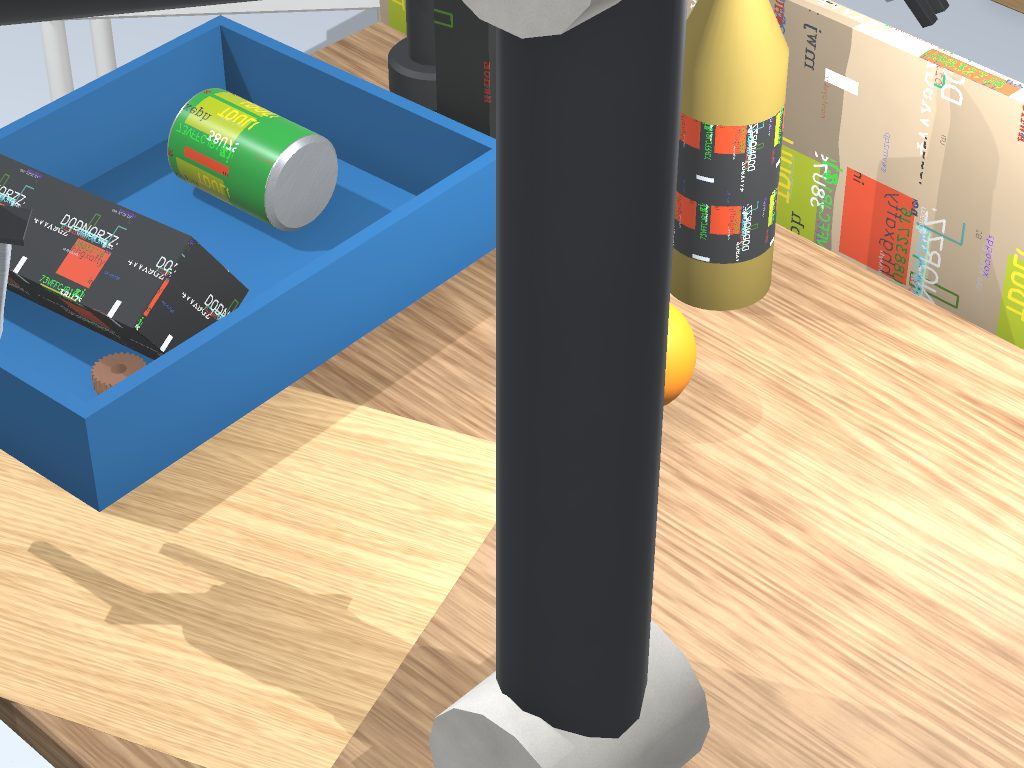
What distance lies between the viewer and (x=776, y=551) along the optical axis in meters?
1.391

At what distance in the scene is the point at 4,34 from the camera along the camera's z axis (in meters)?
3.398

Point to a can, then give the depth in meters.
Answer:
[252,159], 1.623 meters

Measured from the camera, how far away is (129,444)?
4.655 ft

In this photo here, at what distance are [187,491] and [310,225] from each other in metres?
0.300

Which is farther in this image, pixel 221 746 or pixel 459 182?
pixel 459 182

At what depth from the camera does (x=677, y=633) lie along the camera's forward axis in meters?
1.336

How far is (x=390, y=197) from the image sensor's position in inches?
66.79

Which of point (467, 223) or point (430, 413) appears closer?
point (430, 413)

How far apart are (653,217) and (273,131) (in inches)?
32.38

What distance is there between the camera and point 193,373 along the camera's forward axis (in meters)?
1.439

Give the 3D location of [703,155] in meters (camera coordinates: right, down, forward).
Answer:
(0.127, -0.152, 1.514)

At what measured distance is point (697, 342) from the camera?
5.113 feet

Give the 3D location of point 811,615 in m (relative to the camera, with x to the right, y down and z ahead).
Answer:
(0.177, 0.137, 1.347)

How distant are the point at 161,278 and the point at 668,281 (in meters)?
0.628

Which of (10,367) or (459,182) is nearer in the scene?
(10,367)

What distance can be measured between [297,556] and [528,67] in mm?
638

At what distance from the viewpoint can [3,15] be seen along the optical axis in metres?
1.027
